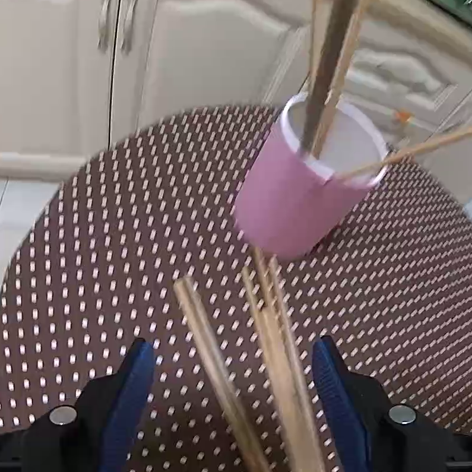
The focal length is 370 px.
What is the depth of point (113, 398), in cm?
8.3
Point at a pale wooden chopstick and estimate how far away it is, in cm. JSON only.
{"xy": [248, 442], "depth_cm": 22.6}
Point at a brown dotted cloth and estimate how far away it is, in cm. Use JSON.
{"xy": [406, 286], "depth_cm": 32.6}
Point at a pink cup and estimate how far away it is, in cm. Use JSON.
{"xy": [291, 198], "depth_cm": 23.5}
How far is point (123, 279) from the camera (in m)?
0.255
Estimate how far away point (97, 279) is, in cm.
24.9
